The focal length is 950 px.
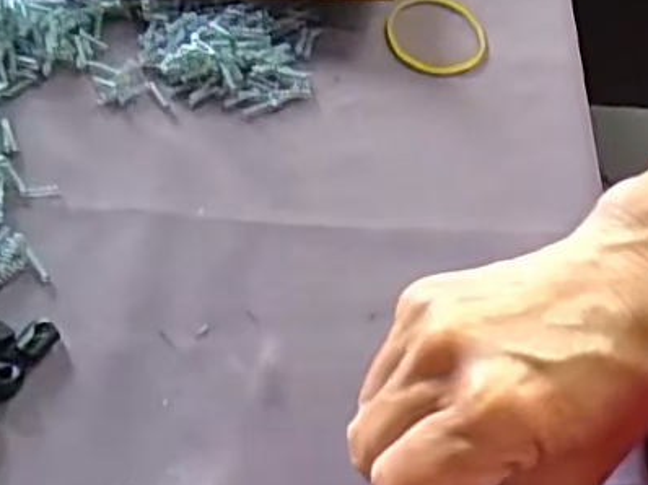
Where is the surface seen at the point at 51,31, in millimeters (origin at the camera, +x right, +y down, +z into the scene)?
(-123, -95, 419)

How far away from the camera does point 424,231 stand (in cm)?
37.8

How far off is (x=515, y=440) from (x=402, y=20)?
24.7 centimetres

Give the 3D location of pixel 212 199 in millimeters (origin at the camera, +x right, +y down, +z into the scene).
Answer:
(-45, -18, 380)

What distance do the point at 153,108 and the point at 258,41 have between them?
0.057 meters

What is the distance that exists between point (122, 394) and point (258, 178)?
10.5 centimetres

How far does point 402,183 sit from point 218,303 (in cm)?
9.2

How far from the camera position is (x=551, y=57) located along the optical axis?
43.0cm

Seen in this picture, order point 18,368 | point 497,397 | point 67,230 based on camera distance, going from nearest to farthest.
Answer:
1. point 497,397
2. point 18,368
3. point 67,230

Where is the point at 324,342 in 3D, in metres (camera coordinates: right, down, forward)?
(0.000, 0.036, 0.351)

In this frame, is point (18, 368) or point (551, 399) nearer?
point (551, 399)

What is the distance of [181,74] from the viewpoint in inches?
16.17

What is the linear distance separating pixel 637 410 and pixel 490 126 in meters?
0.176

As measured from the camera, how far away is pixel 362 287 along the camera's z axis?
1.193 ft

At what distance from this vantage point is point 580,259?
27.7 cm

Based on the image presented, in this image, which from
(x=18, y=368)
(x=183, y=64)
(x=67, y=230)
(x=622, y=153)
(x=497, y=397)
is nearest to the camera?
(x=497, y=397)

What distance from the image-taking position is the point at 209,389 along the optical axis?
0.337m

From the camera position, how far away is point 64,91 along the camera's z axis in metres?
0.410

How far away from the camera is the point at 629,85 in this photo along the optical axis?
77.2cm

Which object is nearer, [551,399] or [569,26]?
[551,399]

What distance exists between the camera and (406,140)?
0.402 meters

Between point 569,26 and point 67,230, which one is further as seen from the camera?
point 569,26
